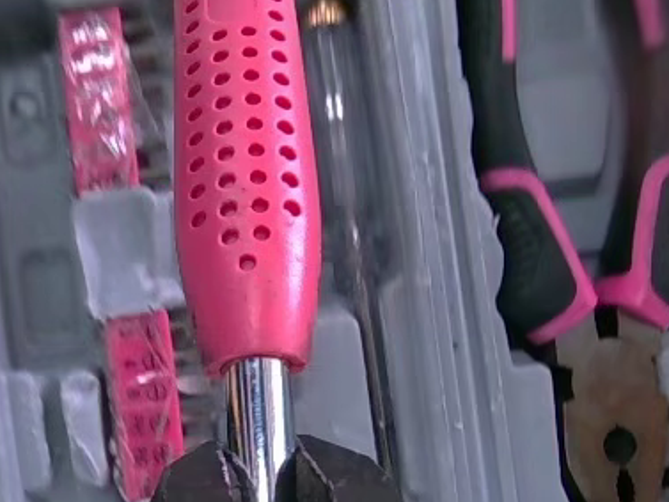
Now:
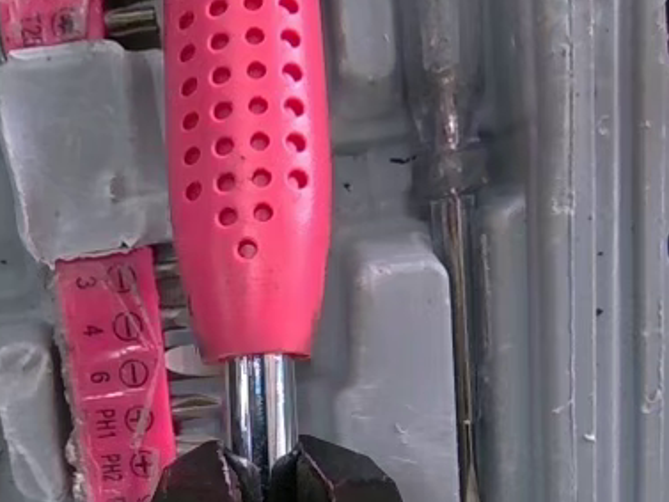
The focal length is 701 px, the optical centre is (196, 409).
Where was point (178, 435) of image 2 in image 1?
[184, 436]
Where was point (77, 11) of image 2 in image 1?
[123, 170]
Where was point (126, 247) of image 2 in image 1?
[152, 310]
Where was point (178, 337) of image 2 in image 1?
[185, 370]
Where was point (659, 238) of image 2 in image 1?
[486, 299]
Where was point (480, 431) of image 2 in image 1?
[390, 432]
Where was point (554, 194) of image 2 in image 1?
[418, 272]
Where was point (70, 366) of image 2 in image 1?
[113, 387]
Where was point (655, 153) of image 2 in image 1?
[477, 248]
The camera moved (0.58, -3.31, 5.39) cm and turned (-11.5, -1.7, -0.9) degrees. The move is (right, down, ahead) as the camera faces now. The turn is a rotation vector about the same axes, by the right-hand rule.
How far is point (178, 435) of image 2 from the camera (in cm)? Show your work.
Match in image 1: (184, 436)
Lens distortion: small
With the camera's turn undone = (184, 436) rotated by (11.5, 1.7, 0.9) degrees = (206, 294)
Shift in y = 294 - 435 = -141 px
Pixels from centre = 294 - 409 = -115 px
Depth = (focal length * move down - pixels from centre * move ahead) / shift = (701 * (-3.31) - (-115) * 5.39) / (-141) = (-2320.31 - (-619.85)) / (-141) = -1700.46 / (-141) = 12.1 cm
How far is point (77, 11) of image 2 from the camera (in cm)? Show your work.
Match in image 1: (123, 170)
Lens distortion: small
With the camera's turn undone = (123, 170) rotated by (11.5, 1.7, 0.9) degrees = (143, -1)
Shift in x = 143 - 77 = 66 px
Pixels from centre = 143 - 196 = -53 px
Depth = (focal length * move right - pixels from centre * move ahead) / shift = (701 * 0.58 - (-53) * 5.39) / 66 = (406.58 - (-285.67)) / 66 = 692.25 / 66 = 10.5 cm
